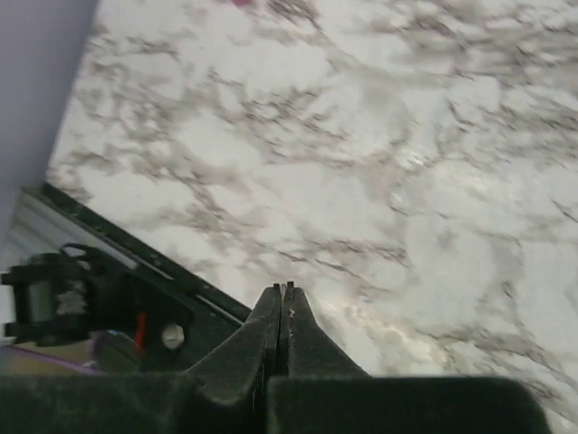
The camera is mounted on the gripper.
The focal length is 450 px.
Which is at a greater distance from the camera, point 326,238 or point 495,100? Answer in a sentence. It's point 326,238.
Depth of point 189,251 from the viewer? Roughly is fine. Answer in a sentence. I'd say 51 cm.
what's the gap in depth from point 226,349 to point 271,268
Roughly is fine. Tell me briefly. 36 cm behind.
Of point 196,20 and point 33,234, which sits deeper in the scene? Answer in a sentence. The farther one is point 33,234.
